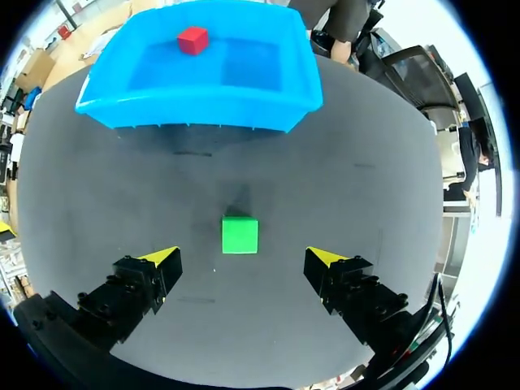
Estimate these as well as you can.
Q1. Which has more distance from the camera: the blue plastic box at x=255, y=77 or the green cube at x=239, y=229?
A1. The blue plastic box

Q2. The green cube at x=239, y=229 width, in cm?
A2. 2.9 centimetres

